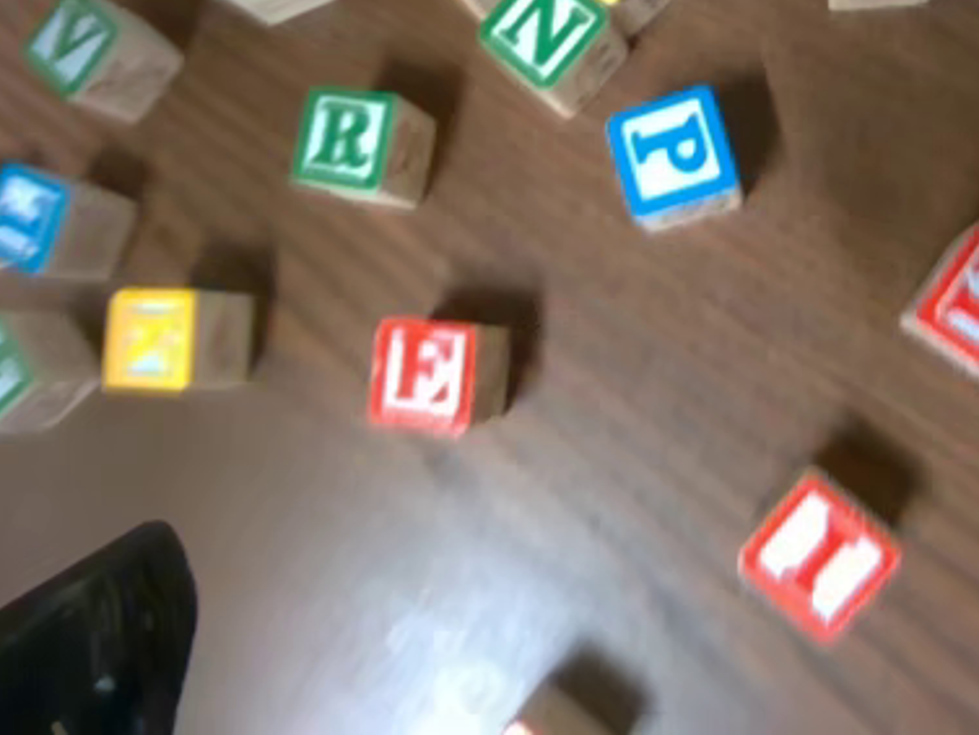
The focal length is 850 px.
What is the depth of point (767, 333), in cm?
24.6
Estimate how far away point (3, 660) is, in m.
0.066
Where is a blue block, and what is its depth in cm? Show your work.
Pixel: (679, 172)
Opposite edges: (656, 101), (690, 216)
Span in pixels = √((690 - 656)² + (216 - 101)²) = 120 px
Real span ≈ 3.2 cm
Distance = focal length × real span / span in pixels = 850 × 3.2 / 120 = 22.7 cm
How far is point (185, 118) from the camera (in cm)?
30.0
